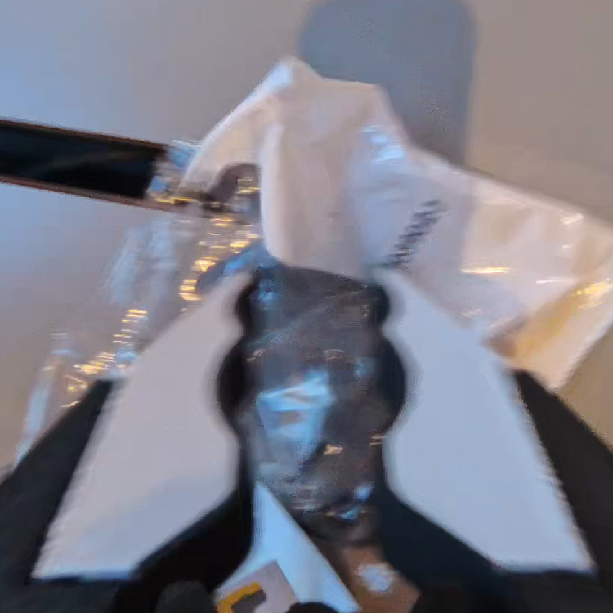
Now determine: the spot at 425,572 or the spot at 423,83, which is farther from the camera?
spot at 423,83
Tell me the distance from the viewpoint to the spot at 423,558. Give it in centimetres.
6.8
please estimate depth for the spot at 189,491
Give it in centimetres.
7.2
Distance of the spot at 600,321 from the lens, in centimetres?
14.7
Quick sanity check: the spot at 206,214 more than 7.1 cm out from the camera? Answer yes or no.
yes
